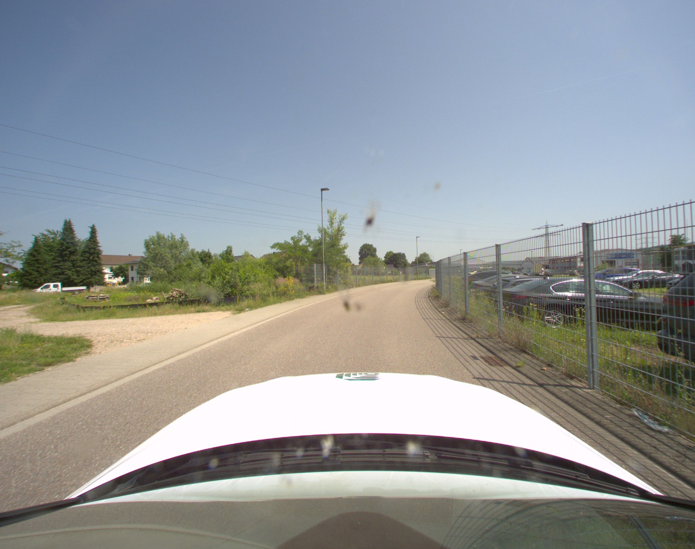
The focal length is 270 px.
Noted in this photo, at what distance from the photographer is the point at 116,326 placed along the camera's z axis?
8112 mm

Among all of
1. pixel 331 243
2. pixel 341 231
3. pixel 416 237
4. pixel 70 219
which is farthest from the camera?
pixel 70 219

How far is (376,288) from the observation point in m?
24.6

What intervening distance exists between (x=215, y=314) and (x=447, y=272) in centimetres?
950

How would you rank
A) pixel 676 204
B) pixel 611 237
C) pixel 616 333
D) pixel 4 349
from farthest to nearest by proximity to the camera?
pixel 616 333 > pixel 4 349 > pixel 611 237 > pixel 676 204

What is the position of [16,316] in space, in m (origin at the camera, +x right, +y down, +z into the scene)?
(-19.36, 2.42, 16.03)

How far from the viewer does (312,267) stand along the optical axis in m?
19.4

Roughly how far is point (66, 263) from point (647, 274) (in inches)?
2817

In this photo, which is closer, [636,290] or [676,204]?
[676,204]

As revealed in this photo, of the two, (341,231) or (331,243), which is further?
(341,231)

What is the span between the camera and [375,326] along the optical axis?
7457mm

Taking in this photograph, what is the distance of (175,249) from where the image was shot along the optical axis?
4041 cm

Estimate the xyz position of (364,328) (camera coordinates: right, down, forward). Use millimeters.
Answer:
(472, 1470, 7351)

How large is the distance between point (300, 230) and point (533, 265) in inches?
727

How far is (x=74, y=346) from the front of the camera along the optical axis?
5.30 m

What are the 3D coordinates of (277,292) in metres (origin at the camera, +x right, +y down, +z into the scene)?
(-3.69, 0.94, 14.19)

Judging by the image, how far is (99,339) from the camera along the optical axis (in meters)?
6.05

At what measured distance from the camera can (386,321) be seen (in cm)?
828

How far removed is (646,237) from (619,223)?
0.39 metres

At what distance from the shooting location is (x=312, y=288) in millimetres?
17806

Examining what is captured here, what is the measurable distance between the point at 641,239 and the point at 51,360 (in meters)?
8.31

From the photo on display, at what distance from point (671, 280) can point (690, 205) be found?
0.64 metres

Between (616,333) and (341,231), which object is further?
(341,231)
